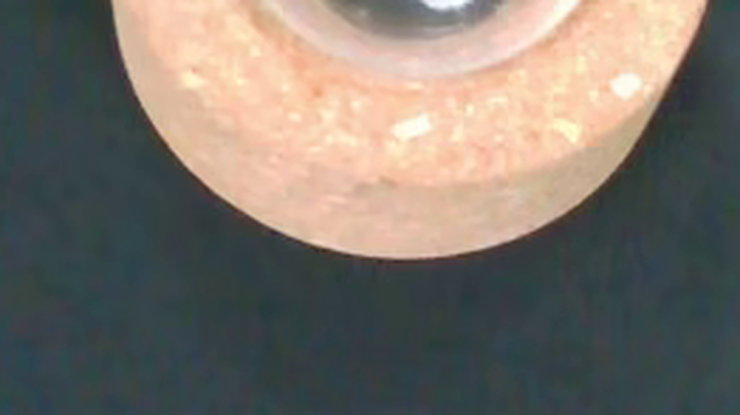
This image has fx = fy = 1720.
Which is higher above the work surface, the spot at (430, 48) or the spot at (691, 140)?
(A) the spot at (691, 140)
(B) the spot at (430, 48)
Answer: (B)
